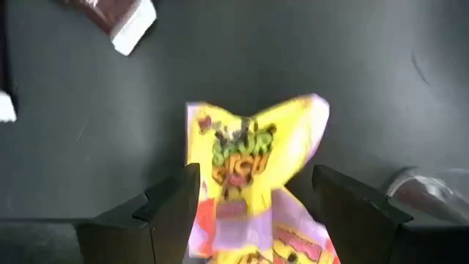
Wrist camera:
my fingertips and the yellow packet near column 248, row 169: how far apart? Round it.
1 cm
